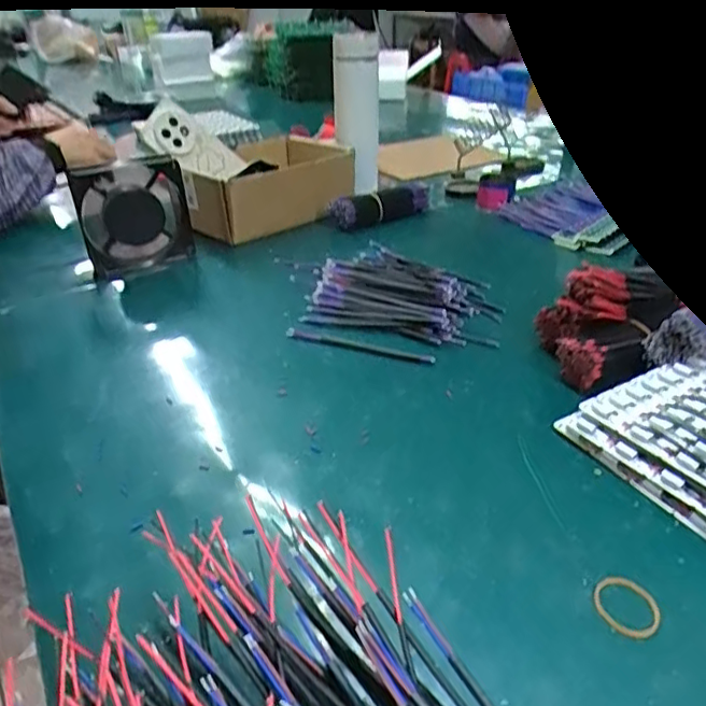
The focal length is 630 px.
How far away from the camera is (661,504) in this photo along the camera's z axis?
0.42 meters

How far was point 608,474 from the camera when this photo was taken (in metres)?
0.45

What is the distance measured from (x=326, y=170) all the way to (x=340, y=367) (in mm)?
418

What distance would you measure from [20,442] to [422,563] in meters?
0.33

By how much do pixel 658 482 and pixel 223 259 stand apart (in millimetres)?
548

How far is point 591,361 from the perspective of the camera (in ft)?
1.70

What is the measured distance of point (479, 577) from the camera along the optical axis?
14.46 inches

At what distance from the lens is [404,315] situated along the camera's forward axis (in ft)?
2.04

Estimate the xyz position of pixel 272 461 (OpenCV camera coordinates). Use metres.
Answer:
(-0.059, 0.079, 0.460)

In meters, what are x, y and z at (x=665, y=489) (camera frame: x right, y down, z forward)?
(0.209, 0.091, 0.419)

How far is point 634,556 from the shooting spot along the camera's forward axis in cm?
38.1

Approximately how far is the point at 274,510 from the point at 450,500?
117mm

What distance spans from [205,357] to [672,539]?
40.8 cm

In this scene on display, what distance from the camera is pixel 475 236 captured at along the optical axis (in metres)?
0.84

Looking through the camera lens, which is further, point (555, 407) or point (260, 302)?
point (260, 302)

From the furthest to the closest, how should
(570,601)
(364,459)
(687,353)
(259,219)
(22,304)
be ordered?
(259,219)
(22,304)
(687,353)
(364,459)
(570,601)

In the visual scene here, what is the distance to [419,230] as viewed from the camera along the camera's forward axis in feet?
2.84

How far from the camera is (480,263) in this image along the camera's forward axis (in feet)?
2.48

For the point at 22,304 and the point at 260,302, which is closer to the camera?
the point at 260,302

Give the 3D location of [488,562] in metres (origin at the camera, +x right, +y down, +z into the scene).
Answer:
(0.081, 0.126, 0.377)

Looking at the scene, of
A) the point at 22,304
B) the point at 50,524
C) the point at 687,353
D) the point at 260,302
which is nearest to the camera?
the point at 50,524

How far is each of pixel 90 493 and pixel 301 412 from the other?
0.16 metres

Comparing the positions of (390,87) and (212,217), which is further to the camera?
(390,87)
